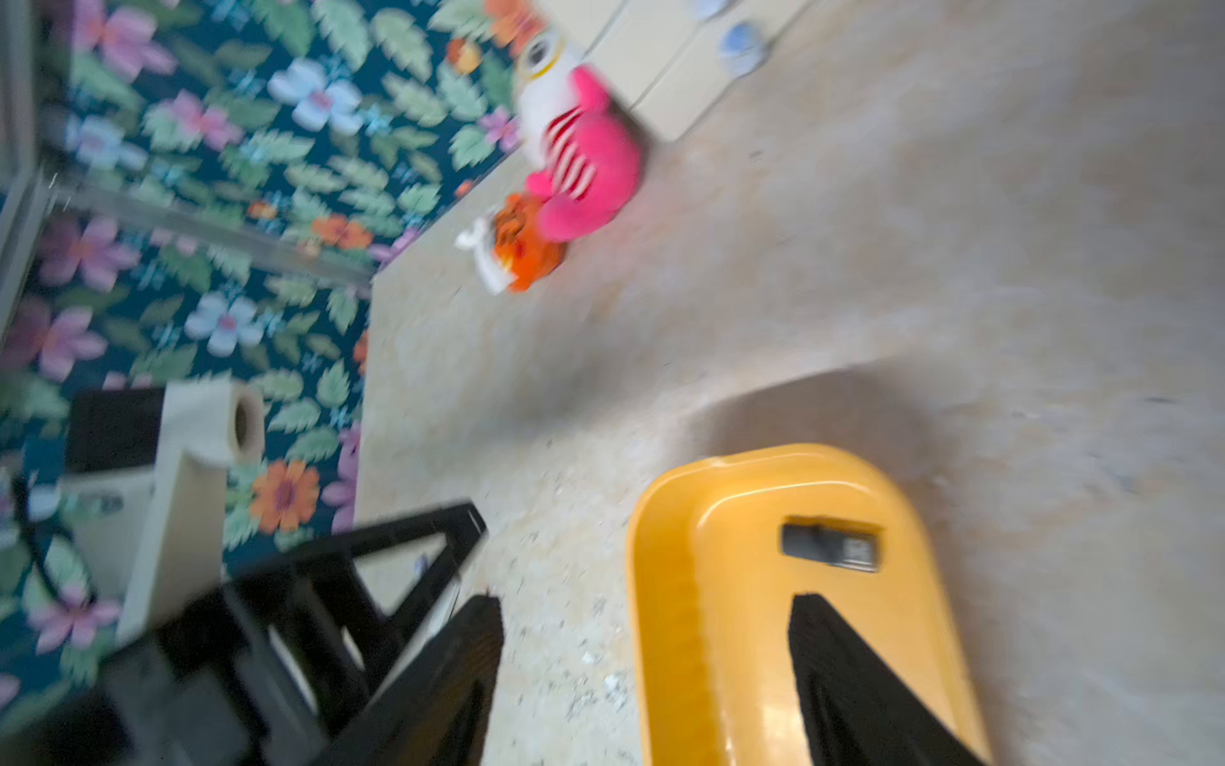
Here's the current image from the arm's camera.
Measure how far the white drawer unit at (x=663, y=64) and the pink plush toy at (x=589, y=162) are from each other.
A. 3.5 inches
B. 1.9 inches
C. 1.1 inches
A
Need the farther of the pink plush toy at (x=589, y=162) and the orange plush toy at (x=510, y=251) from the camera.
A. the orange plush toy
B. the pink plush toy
A
